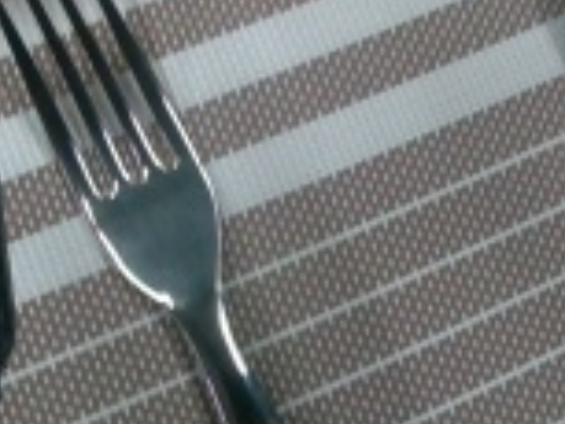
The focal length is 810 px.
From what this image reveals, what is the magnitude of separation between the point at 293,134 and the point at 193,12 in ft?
0.10

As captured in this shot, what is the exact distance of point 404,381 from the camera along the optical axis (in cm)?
16.0

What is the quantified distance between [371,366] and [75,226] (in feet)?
0.21

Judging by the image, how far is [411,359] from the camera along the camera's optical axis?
0.526ft

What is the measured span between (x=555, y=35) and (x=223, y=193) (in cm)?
7.7

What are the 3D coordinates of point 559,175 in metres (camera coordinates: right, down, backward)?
(0.057, -0.008, -0.165)

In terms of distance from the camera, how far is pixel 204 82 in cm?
15.8

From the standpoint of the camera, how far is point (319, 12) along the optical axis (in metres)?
0.16

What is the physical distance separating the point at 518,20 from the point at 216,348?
9.1cm

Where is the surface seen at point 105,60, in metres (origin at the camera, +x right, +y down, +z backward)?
(-0.034, -0.029, -0.154)

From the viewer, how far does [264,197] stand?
6.23 inches

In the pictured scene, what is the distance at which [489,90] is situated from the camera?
164 mm

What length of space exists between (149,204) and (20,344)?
35mm

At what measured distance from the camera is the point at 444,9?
16.4cm

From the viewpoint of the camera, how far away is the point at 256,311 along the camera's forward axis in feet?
0.52

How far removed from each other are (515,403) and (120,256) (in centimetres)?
8.3

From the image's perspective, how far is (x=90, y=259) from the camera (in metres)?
0.15

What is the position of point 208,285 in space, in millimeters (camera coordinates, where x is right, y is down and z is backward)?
(-14, 14, -155)
